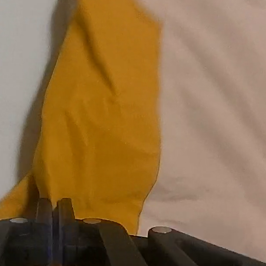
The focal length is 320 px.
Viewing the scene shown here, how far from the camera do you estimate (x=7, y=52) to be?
0.22 m

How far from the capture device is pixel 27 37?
23.3 centimetres

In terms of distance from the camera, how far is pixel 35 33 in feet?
0.78

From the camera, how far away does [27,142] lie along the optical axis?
0.677 feet

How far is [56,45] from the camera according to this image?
0.25 metres
